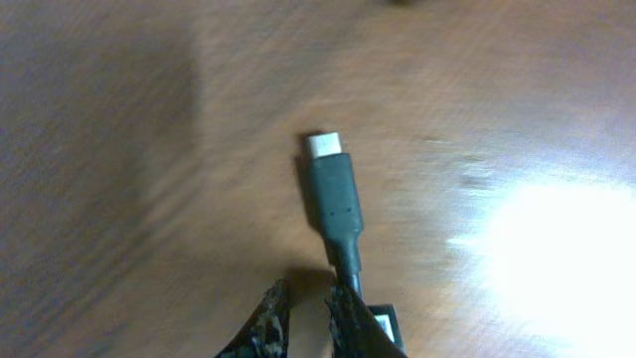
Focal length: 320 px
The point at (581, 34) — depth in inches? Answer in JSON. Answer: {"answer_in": 3.7}
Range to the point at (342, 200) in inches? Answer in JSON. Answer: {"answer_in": 3.7}
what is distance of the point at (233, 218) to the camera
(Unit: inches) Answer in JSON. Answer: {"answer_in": 4.0}
